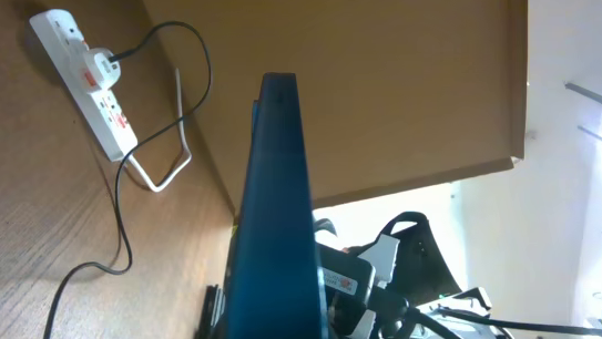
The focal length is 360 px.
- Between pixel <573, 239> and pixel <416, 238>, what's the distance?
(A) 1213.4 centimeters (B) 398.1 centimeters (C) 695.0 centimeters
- (B) 398.1 centimeters
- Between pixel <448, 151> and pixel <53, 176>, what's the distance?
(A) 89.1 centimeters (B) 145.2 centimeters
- (A) 89.1 centimeters
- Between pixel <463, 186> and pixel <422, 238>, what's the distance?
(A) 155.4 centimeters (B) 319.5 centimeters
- (B) 319.5 centimeters
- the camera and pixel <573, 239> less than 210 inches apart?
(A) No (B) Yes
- (B) Yes
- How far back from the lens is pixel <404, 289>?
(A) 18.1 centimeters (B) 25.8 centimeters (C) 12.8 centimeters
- (B) 25.8 centimeters
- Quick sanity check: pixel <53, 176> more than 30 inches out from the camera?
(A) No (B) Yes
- (A) No
